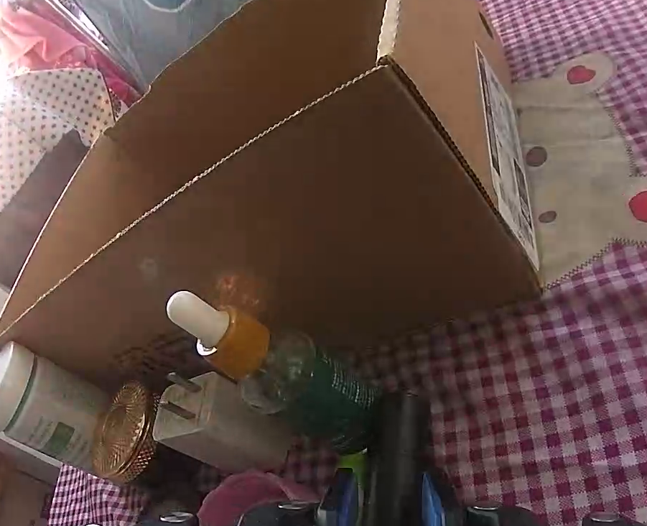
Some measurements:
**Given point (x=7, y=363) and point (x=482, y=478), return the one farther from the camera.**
That's point (x=7, y=363).

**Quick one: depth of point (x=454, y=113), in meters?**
Around 0.156 meters.

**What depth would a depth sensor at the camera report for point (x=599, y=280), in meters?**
It's 0.172 meters away.

